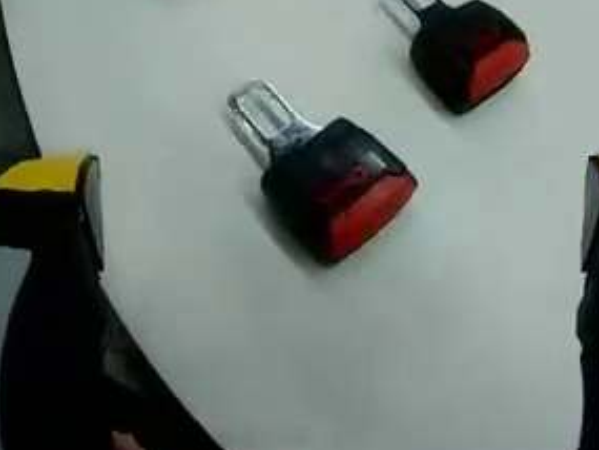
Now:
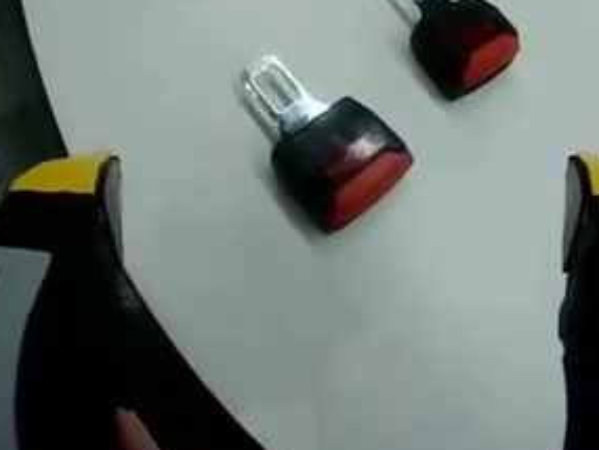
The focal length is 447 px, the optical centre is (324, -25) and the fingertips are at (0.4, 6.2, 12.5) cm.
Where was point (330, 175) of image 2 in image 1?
[324, 202]
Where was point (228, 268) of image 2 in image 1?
[220, 301]
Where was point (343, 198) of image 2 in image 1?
[340, 228]
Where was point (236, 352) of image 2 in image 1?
[231, 388]
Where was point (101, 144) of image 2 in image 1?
[81, 147]
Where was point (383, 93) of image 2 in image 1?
[382, 111]
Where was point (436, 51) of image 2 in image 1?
[438, 63]
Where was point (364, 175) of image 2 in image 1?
[363, 202]
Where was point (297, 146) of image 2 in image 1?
[289, 172]
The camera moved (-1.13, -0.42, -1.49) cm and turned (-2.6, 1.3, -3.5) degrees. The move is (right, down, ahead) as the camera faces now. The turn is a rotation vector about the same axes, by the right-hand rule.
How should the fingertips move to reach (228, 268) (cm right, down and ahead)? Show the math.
In image 1: (220, 301)
Lens distortion: too large to triangulate
Depth by eye: about 16.2 cm
Right of the camera: about -4.2 cm
Down from the camera: about 12.8 cm
From the fingertips = (right, down, depth) - fingertips = (-4.2, 12.8, 16.2) - (0.4, 6.2, 12.5) = (-4.6, 6.6, 3.7) cm
Between the fingers? no
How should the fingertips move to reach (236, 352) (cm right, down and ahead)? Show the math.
In image 1: (231, 388)
Lens distortion: too large to triangulate
Depth by eye: about 13.5 cm
Right of the camera: about -3.7 cm
Down from the camera: about 15.8 cm
From the fingertips = (right, down, depth) - fingertips = (-3.7, 15.8, 13.5) - (0.4, 6.2, 12.5) = (-4.1, 9.6, 1.0) cm
Between the fingers? no
